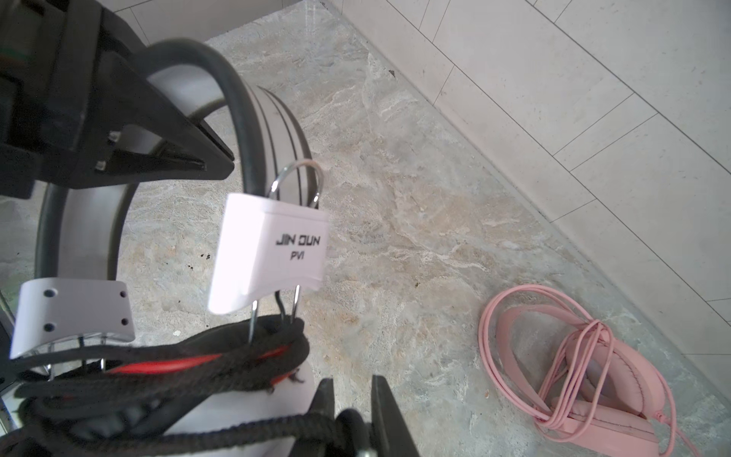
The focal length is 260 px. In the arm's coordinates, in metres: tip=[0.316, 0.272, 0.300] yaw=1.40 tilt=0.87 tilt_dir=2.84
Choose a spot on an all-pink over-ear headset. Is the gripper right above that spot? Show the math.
All-pink over-ear headset: at (602, 422)
Spot straight below the gripper: (349, 393)
Gap right in the picture ≈ 0.337 m
Gap up in the picture ≈ -0.055 m
Picture right, in the arm's axes = (cos(yaw), sin(yaw)) = (cos(1.40), sin(1.40)) = (0.170, 0.985)
Picture up, in the arm's axes = (-sin(yaw), cos(yaw)) = (-0.985, 0.170)
Move = gap right * picture right + gap up * picture up = 0.337 * (0.170, 0.985) + (-0.055) * (-0.985, 0.170) = (0.111, 0.323) m
Target = tip + move = (0.316, 0.272) + (0.111, 0.323) = (0.427, 0.595) m
Length of the move = sqrt(0.111^2 + 0.323^2) = 0.342 m
Lined up (within 0.02 m)? 0.342 >= 0.02, so no
